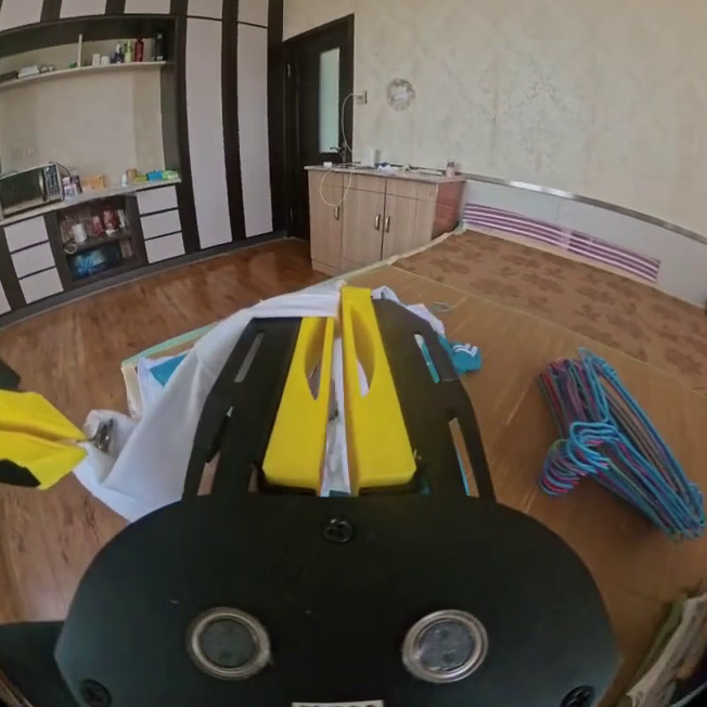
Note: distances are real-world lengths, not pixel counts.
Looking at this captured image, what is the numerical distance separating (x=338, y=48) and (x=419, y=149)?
1651 millimetres

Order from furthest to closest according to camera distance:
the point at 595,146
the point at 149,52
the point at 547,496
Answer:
1. the point at 149,52
2. the point at 595,146
3. the point at 547,496

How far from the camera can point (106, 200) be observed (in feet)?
7.921

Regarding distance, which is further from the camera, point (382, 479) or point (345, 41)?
point (345, 41)

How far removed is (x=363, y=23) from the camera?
1.858 metres

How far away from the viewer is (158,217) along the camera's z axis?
9.107ft

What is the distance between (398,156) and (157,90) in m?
3.117

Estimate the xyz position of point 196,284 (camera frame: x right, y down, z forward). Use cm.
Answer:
(-164.9, -67.3, 286.7)

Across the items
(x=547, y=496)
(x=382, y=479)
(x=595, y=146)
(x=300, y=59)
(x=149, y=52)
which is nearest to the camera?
(x=382, y=479)

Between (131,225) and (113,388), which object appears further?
(131,225)

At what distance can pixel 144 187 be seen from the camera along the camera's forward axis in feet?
8.103

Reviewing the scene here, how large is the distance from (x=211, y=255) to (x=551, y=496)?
402.9 cm

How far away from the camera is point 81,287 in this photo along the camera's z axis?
2470mm

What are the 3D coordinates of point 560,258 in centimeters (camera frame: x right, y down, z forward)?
(152.5, -61.8, 185.6)

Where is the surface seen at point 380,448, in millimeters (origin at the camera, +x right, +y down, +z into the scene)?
(6, 22, 70)

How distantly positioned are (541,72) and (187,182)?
3.696 metres

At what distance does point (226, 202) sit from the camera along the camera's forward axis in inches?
128.84

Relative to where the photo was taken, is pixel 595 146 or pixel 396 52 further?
pixel 396 52

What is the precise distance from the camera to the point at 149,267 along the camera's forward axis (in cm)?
296.6

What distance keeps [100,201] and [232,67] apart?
224.8cm

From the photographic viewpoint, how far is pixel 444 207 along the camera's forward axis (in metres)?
2.099

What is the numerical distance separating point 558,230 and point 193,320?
3.020 meters

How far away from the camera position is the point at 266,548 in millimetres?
48
